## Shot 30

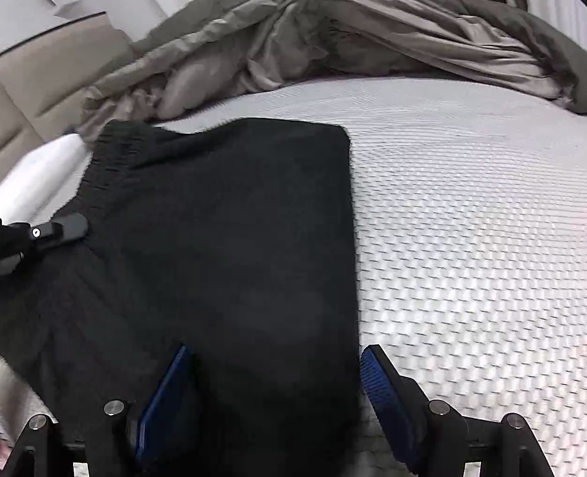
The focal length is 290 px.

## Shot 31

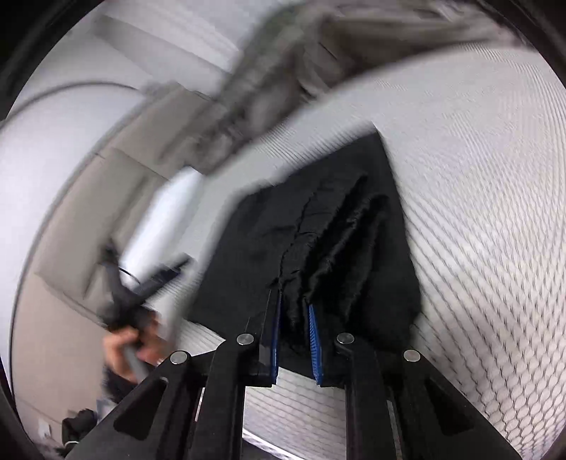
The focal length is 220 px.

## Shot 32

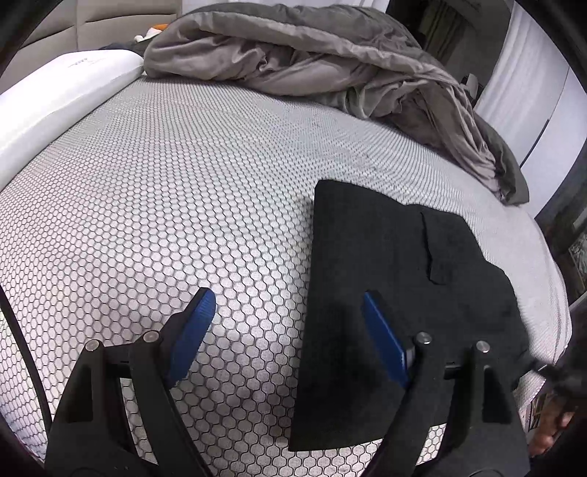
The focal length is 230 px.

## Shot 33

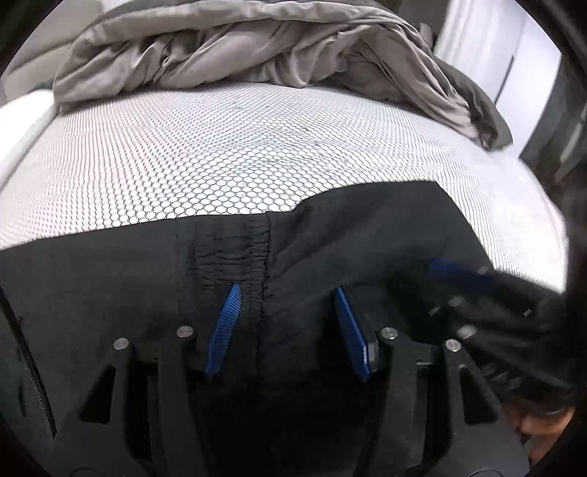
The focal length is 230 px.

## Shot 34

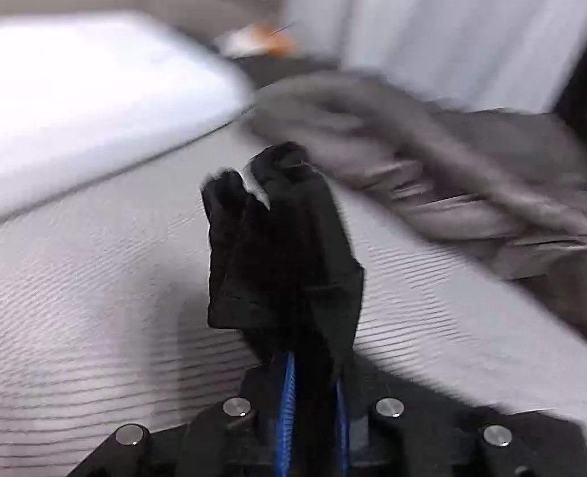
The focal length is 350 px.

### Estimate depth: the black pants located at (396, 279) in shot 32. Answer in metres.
Estimated at 0.161 metres.

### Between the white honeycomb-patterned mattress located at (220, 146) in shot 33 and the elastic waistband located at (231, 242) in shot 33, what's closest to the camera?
The elastic waistband is the nearer one.

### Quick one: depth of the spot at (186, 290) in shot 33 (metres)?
The depth is 0.132 metres.

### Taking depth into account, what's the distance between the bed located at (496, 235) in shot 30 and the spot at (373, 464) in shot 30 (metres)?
I get 0.161 metres.

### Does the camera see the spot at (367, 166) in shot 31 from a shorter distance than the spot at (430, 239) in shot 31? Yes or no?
No.

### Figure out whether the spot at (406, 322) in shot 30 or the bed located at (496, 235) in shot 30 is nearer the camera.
The spot at (406, 322) in shot 30 is nearer.

